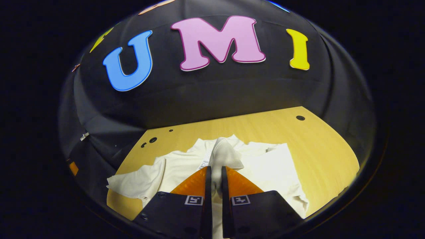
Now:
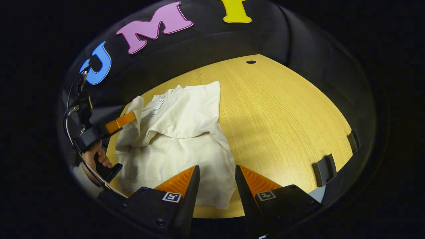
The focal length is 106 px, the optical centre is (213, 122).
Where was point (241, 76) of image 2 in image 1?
[300, 137]
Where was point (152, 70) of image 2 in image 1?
[199, 103]
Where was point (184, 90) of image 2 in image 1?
[250, 146]
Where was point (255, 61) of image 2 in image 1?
[303, 118]
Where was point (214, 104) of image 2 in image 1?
[293, 171]
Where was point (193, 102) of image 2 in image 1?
[268, 166]
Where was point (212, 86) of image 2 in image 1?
[282, 149]
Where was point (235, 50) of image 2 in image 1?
[287, 101]
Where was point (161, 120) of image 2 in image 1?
hidden
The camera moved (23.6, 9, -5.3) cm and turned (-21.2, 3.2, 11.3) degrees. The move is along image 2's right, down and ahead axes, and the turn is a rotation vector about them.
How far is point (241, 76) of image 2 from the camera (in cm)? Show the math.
Match in image 1: (300, 137)
Lens distortion: too large to triangulate
Depth by eye ≈ 41.1 cm
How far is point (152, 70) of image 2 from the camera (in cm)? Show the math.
Match in image 1: (199, 103)
Lens distortion: too large to triangulate
Depth by eye ≈ 49.6 cm
